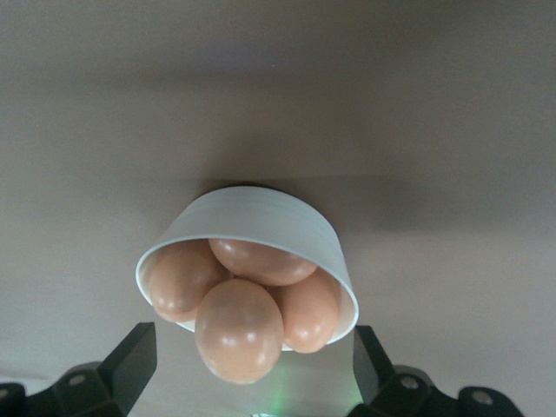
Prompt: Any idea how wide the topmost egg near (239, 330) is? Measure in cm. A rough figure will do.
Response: 4

